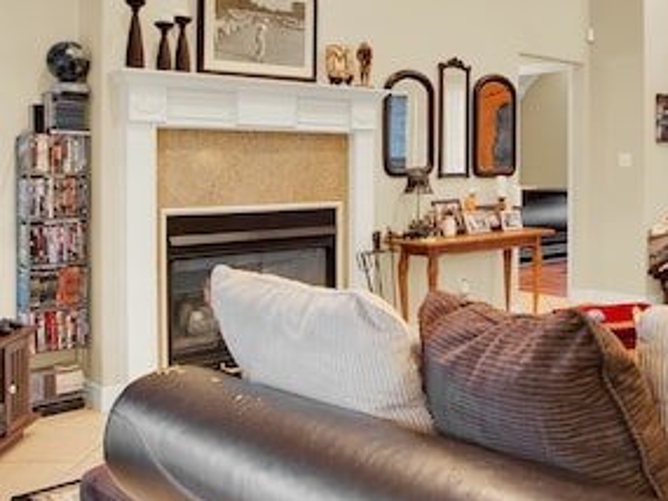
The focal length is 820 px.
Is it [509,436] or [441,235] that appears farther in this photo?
[441,235]

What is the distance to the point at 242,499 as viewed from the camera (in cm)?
140

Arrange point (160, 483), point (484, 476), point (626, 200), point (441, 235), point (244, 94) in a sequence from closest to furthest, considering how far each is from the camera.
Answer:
point (484, 476), point (160, 483), point (244, 94), point (441, 235), point (626, 200)

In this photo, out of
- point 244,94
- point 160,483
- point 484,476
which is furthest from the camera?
point 244,94

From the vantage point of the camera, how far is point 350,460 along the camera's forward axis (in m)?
1.25

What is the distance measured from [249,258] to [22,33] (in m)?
1.55

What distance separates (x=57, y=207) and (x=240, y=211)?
2.99 feet

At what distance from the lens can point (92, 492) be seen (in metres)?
2.05

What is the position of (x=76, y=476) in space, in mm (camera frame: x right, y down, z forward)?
(-940, 842, 3396)

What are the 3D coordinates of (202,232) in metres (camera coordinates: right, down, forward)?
(-0.66, -0.10, 4.49)

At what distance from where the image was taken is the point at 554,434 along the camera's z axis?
112 centimetres

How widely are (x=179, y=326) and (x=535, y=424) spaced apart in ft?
11.6

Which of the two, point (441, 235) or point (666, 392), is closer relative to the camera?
point (666, 392)

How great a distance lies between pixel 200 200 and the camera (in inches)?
176

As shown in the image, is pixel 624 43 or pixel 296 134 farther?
pixel 624 43

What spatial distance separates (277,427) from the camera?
4.63 feet

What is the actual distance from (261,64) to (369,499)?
145 inches

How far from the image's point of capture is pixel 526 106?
1082cm

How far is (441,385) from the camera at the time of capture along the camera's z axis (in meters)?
1.33

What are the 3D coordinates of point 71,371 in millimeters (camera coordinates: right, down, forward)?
(-1206, 560, 4242)

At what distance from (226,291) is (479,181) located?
4.19 metres

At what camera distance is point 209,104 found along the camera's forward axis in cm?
436

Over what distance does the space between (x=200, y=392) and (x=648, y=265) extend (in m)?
5.31
